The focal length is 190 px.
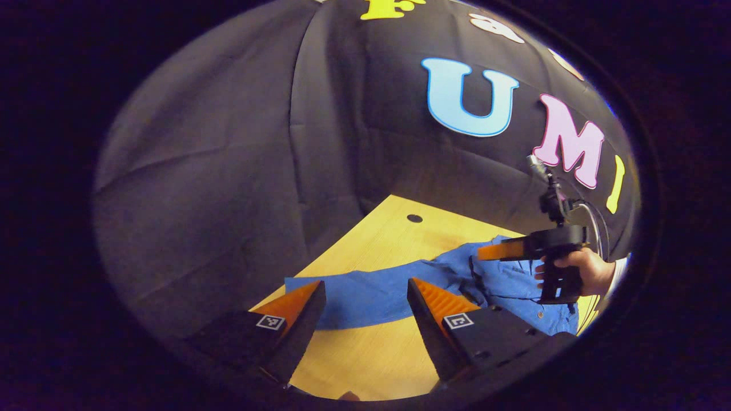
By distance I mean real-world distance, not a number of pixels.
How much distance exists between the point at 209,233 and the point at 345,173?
0.514m

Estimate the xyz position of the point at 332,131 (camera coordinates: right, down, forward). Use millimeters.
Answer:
(-112, -303, 557)

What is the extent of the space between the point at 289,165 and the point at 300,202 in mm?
154

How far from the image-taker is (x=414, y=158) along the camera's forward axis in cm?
55.3

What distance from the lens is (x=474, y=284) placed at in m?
0.290

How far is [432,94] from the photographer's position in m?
0.411

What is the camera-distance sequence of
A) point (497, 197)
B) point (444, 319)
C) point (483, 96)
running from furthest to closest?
point (497, 197) > point (483, 96) > point (444, 319)

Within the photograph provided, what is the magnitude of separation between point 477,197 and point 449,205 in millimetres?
109

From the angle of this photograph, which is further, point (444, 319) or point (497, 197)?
point (497, 197)

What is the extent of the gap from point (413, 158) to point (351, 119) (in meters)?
0.257

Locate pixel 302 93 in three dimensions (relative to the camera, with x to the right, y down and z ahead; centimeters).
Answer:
(-20.0, -42.4, 44.3)

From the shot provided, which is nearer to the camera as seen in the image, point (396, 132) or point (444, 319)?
point (444, 319)

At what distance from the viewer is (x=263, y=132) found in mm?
431

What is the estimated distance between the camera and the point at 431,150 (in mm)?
518

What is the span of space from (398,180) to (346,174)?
0.191 m

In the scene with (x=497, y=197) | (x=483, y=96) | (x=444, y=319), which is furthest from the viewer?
(x=497, y=197)

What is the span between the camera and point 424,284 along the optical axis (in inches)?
5.12

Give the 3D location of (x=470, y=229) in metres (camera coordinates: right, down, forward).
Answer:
(0.347, 0.070, 0.531)

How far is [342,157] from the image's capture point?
617mm

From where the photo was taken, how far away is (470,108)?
1.298 feet

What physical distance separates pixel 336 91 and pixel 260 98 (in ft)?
0.819

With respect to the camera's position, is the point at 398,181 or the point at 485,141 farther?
the point at 398,181

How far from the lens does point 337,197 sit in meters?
0.686
